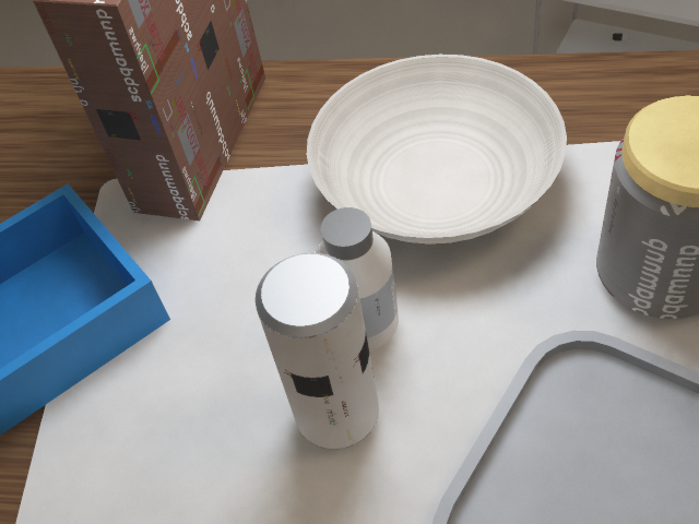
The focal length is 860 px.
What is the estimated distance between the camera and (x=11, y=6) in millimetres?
2520

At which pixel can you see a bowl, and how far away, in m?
(437,146), 0.671 m

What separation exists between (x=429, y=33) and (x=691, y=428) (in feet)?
6.068

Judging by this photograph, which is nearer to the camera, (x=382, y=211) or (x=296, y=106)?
(x=382, y=211)

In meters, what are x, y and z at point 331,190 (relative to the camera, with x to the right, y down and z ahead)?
(-0.013, -0.051, 0.618)

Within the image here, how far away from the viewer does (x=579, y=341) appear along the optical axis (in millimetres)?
541

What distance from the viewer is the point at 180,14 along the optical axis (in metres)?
0.582

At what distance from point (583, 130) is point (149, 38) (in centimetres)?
33.7

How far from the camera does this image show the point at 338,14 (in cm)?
231.6

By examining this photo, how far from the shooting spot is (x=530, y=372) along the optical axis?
53.1 cm

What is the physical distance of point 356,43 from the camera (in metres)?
2.233

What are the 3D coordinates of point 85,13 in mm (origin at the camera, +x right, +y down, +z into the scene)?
(-157, -148, 515)

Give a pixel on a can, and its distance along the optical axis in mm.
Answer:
(320, 347), 434 mm

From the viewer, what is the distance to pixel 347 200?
62.6 centimetres

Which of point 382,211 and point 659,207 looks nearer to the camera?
point 659,207

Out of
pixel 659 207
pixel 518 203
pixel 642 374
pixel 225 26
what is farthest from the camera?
pixel 225 26

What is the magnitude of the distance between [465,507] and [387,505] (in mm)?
46

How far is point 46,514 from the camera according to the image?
20.62 inches

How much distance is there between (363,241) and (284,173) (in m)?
0.197
